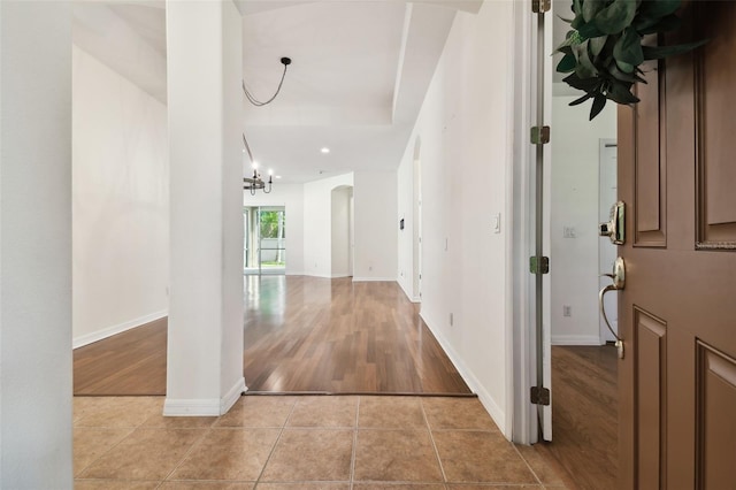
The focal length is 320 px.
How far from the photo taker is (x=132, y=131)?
383 cm

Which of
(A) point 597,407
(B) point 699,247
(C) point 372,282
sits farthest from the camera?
(C) point 372,282

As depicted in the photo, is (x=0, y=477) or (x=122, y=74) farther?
(x=122, y=74)

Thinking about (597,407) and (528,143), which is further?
(597,407)

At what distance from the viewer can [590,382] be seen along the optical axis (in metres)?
2.32

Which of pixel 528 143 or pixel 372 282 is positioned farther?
pixel 372 282

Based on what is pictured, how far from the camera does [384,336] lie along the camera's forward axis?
347 cm

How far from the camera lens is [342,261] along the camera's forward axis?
938cm

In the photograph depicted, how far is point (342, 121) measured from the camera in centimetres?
507

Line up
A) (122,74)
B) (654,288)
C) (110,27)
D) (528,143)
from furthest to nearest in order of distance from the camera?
(122,74) > (110,27) > (528,143) > (654,288)

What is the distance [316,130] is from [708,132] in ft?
17.1

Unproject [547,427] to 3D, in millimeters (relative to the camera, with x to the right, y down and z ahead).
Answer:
(896, 907, 1617)

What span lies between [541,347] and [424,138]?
3.13m

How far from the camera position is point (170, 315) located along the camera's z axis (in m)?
1.91

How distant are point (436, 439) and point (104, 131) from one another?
13.9 feet

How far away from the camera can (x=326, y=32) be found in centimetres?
323

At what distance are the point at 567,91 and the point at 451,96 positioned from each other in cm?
120

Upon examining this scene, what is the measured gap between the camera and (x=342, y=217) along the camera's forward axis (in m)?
9.48

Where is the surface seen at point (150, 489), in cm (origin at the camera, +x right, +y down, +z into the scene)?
(-90, 101, 134)

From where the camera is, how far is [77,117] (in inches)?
124

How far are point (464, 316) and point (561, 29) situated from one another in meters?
2.32

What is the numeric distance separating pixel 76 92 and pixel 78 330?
2.30m

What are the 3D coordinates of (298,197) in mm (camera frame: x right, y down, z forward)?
(-2101, -1441, 9812)
